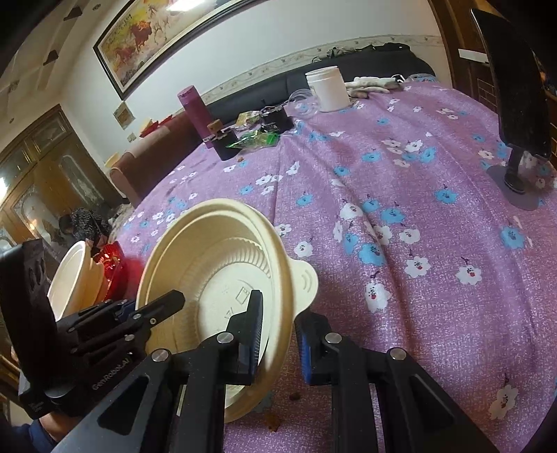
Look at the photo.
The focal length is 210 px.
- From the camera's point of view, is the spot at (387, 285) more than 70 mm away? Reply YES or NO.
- YES
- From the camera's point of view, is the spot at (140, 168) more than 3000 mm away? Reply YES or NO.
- NO
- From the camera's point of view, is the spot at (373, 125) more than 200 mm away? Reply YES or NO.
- YES
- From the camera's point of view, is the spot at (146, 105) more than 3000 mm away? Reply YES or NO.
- NO
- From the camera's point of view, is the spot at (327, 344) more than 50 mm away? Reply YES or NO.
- YES
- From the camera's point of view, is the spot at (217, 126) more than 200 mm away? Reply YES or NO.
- YES
